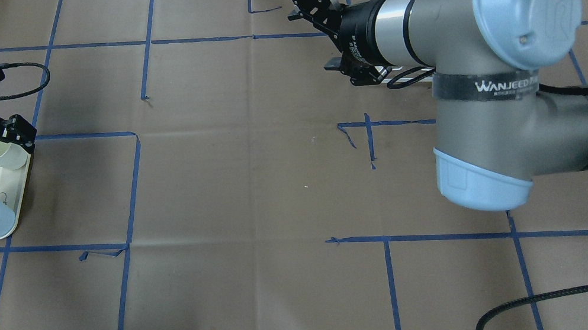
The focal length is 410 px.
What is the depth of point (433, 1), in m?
0.35
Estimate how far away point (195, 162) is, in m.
0.86
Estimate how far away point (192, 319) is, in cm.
73.8
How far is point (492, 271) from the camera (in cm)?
74.3
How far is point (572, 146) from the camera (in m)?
0.33
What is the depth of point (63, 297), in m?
0.77
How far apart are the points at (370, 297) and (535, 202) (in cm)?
37.6
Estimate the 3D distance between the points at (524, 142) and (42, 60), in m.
0.99
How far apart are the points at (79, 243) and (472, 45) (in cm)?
74.4
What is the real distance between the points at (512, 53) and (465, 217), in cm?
57.8
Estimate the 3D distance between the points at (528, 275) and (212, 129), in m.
0.65
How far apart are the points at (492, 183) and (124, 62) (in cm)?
83.2
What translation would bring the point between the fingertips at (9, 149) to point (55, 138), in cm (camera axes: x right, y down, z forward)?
4.4, -2.2, 10.0
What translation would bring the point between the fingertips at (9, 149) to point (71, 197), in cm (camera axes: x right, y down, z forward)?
10.5, 9.8, 3.7
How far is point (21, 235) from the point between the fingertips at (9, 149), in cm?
16.9
